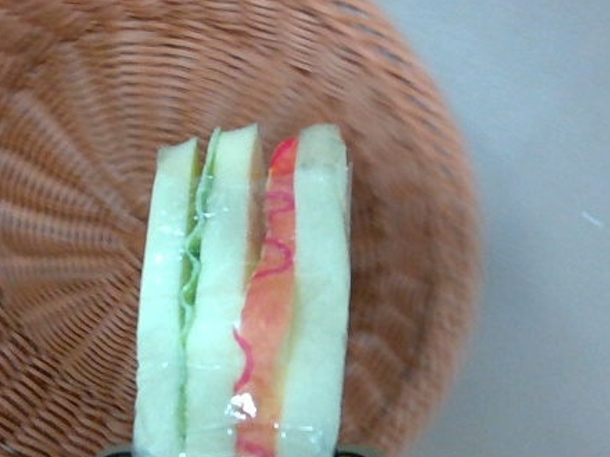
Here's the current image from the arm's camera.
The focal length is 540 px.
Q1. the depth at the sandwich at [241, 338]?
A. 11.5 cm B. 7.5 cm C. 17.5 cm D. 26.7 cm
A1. A.

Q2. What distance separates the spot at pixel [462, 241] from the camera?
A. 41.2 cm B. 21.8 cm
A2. B.

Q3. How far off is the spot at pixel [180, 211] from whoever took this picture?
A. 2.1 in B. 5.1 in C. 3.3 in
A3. B.

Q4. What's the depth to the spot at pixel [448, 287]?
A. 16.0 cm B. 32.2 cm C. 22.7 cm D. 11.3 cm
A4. C.

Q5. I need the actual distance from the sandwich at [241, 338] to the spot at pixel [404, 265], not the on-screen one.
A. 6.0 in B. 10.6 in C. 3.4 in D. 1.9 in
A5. A.

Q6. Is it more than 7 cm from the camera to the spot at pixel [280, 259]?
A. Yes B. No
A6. A.

